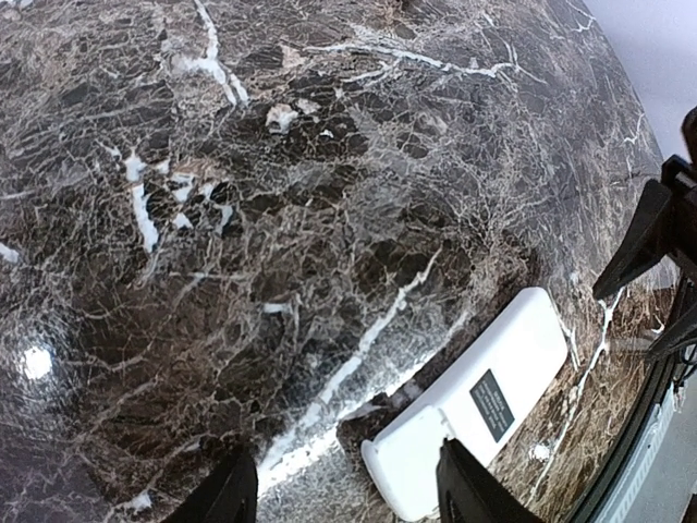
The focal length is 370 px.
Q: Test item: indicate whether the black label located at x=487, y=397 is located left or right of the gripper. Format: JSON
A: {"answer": "right"}
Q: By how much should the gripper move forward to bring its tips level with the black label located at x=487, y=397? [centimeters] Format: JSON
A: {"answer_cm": 5.8}
